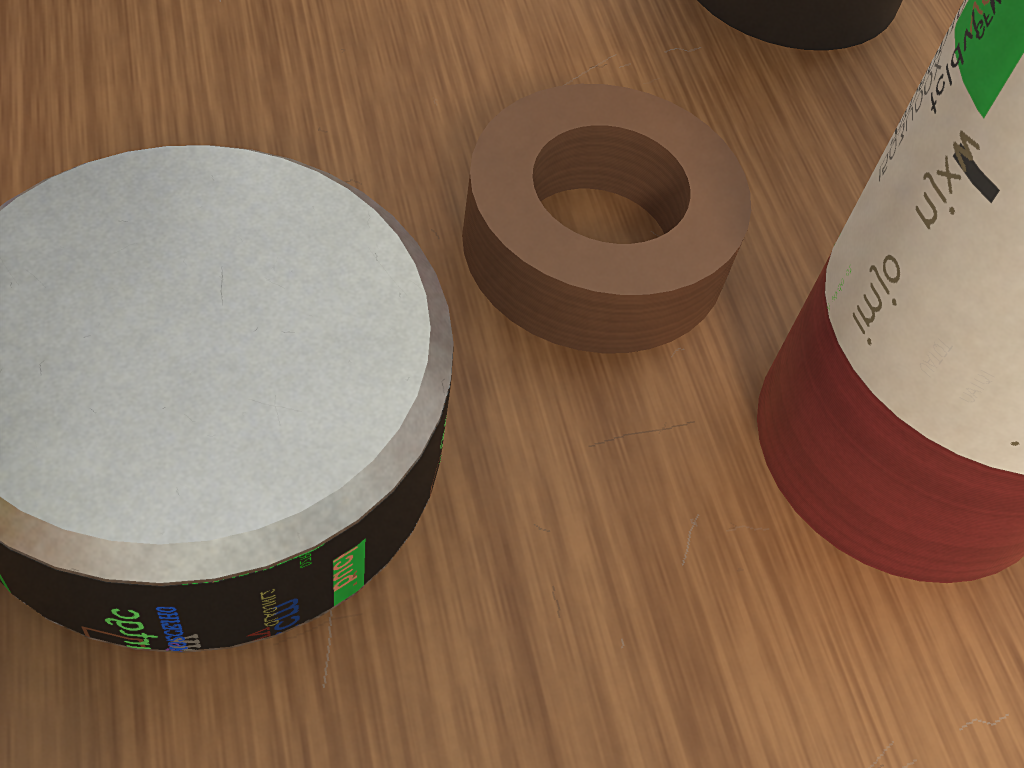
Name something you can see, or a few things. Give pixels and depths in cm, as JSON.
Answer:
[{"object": "can", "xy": [210, 395], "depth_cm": 17.8}]

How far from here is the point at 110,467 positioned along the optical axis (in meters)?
0.169

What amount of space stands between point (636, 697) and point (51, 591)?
0.094 metres

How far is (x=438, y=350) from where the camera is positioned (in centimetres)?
18.9

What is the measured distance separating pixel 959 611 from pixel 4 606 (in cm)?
16.5

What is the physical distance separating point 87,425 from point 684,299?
4.40 inches

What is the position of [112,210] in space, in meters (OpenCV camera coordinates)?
(-0.066, -0.029, 0.195)

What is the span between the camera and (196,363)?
0.181 meters

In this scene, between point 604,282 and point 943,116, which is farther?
point 604,282

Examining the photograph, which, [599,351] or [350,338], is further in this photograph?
[599,351]

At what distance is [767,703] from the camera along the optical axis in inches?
7.80

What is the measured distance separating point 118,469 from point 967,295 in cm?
12.2

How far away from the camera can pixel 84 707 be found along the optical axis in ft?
0.605

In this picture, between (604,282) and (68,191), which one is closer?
(68,191)

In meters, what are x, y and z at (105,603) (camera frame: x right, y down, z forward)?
(-0.059, 0.032, 0.172)

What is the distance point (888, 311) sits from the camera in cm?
17.7

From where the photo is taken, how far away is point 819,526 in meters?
0.216

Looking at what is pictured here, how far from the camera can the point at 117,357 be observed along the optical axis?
0.180 metres
